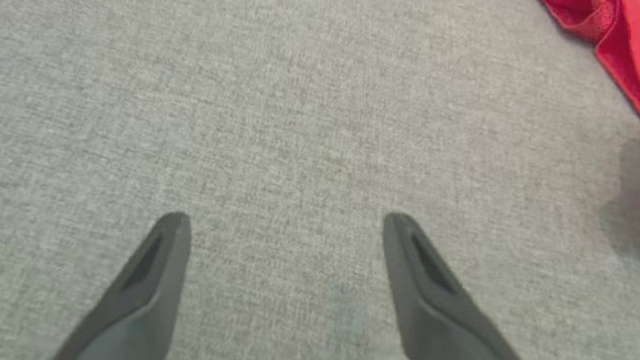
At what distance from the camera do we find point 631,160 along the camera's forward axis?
0.178m

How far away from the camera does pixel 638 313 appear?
0.456 ft

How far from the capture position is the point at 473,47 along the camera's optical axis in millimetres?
193

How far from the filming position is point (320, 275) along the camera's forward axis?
11.9 centimetres

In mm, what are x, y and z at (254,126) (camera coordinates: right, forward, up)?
(-19, 139, 15)

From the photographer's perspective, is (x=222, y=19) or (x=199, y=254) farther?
(x=222, y=19)

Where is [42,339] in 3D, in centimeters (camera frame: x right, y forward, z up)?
(-5.7, 9.3, -3.3)

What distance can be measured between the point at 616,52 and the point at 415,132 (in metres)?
0.113

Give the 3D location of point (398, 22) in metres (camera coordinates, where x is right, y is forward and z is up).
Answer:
(0.029, 0.190, 0.060)

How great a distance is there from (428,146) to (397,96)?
0.021 meters

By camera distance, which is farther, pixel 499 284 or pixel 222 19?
pixel 222 19

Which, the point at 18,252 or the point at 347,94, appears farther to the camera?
the point at 347,94

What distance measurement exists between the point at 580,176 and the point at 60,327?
6.21 inches

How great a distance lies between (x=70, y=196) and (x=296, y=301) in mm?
60

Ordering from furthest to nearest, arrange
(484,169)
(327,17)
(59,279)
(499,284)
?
1. (327,17)
2. (484,169)
3. (499,284)
4. (59,279)

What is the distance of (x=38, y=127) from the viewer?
4.70 inches

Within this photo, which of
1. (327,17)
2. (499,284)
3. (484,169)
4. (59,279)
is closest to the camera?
(59,279)

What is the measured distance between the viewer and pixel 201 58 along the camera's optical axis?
0.149 metres

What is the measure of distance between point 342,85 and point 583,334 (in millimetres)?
98

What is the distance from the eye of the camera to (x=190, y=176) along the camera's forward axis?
124mm

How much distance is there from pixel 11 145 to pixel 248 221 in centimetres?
6.2

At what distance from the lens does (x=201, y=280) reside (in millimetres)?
109

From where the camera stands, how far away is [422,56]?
0.593 ft
